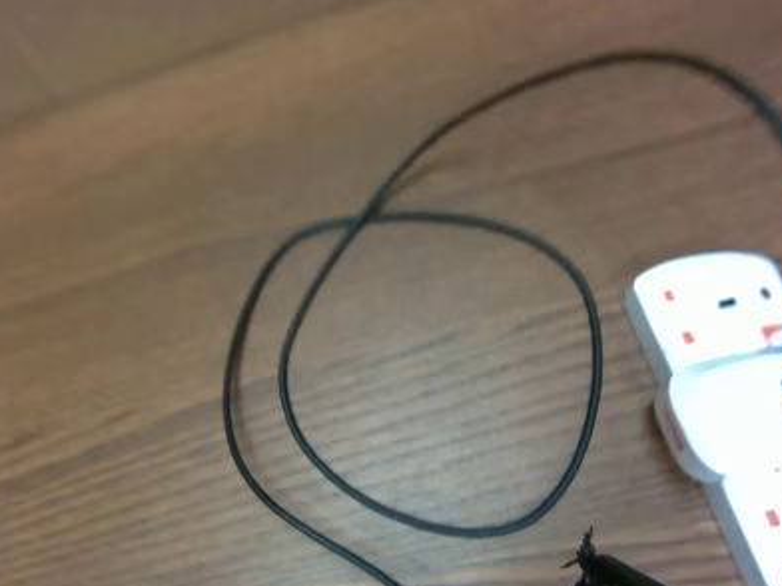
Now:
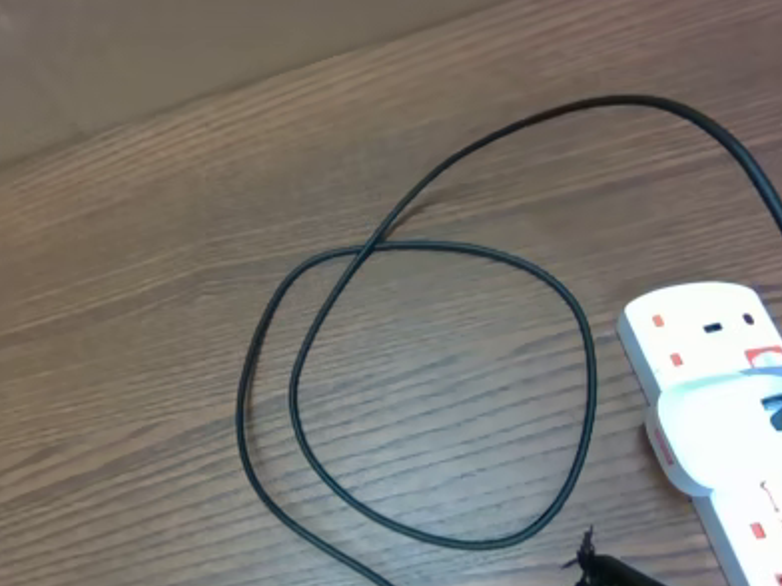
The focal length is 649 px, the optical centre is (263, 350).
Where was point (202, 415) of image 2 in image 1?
[188, 398]
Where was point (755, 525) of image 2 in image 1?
[769, 512]
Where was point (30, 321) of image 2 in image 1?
[7, 300]
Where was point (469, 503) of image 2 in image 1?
[468, 488]
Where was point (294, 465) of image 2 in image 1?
[284, 449]
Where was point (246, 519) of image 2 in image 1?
[234, 506]
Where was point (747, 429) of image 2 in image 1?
[765, 412]
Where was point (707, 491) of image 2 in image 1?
[719, 477]
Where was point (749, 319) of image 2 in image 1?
[765, 294]
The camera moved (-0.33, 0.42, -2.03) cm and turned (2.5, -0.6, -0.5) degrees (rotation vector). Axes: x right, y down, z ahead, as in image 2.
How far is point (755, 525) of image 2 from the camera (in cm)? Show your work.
In image 1: (769, 512)
Lens distortion: small
With the camera's turn undone = (769, 512) rotated by (-2.5, 0.6, 0.5) degrees = (785, 548)
Parallax in x = 785 - 755 = 30 px
Pixels from centre = 785 - 263 = 522 px
Depth = (focal length * move right - pixels from centre * move ahead) / parallax = (649 * (-0.33) - 522 * (-2.03)) / 30 = (-214.17 - (-1059.66)) / 30 = 845.49 / 30 = 28.2 cm
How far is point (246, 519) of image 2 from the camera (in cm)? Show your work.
In image 1: (234, 506)
Lens distortion: small
With the camera's turn undone = (234, 506) rotated by (-2.5, 0.6, 0.5) degrees = (239, 536)
Parallax in y = 536 - 519 = 17 px
Pixels from centre = 536 - 350 = 186 px
Depth = (focal length * move down - pixels from centre * move ahead) / parallax = (649 * 0.42 - 186 * (-2.03)) / 17 = (272.58 - (-377.58)) / 17 = 650.16 / 17 = 38.2 cm
